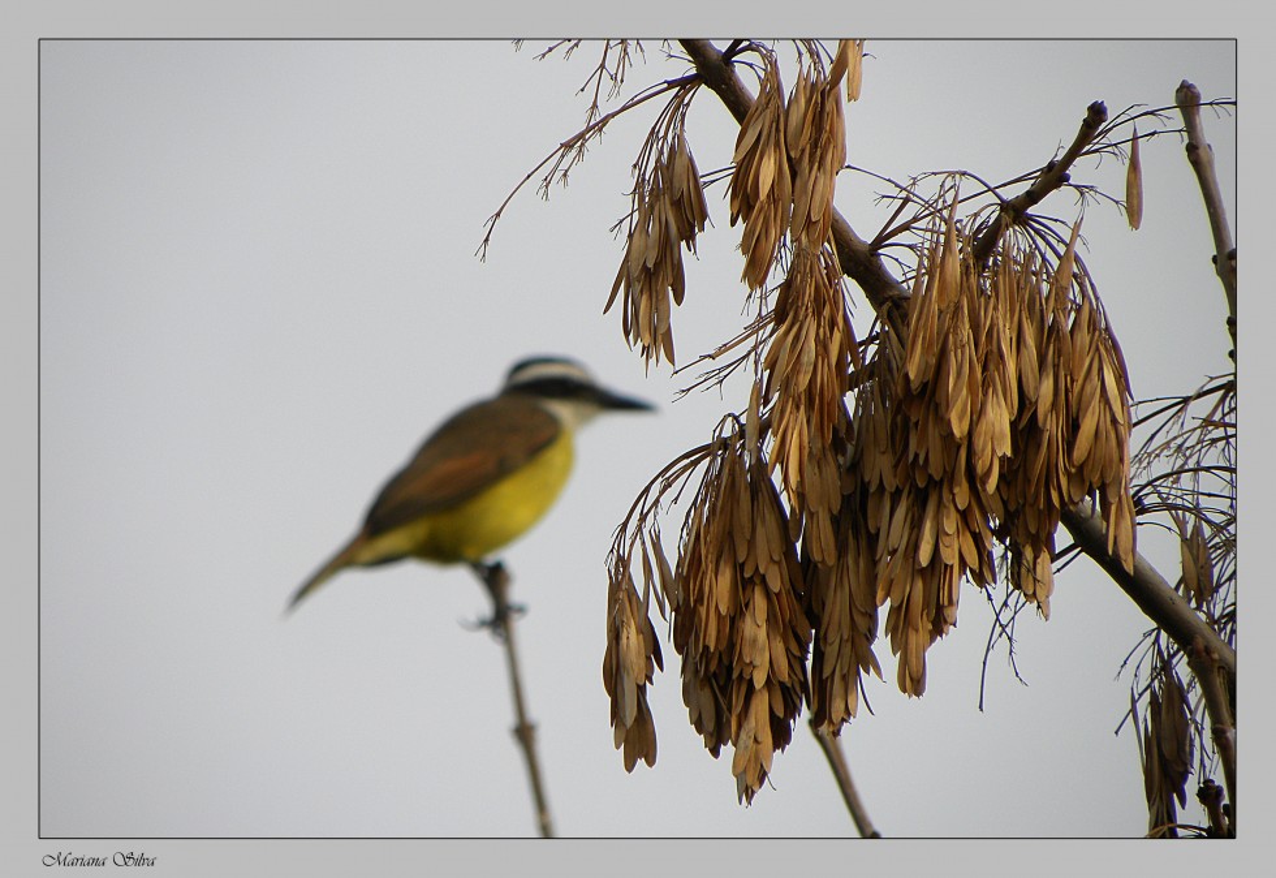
The bird has a width of 8 cm.
Looking at the bird and the thin twig perch, the camera sits closer to the thin twig perch.
